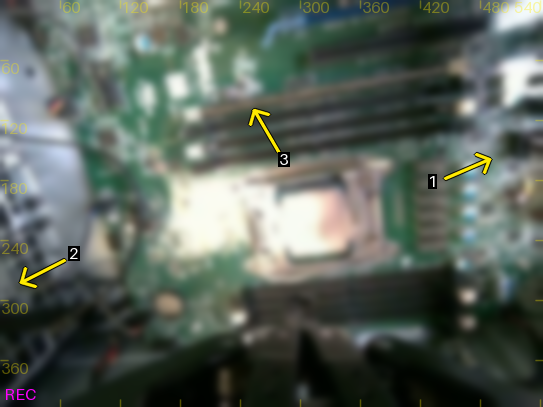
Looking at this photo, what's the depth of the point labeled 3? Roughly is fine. 195 mm
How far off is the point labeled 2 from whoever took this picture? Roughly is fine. 184 mm
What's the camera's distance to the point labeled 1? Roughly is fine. 195 mm
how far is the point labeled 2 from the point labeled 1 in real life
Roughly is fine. 277 mm
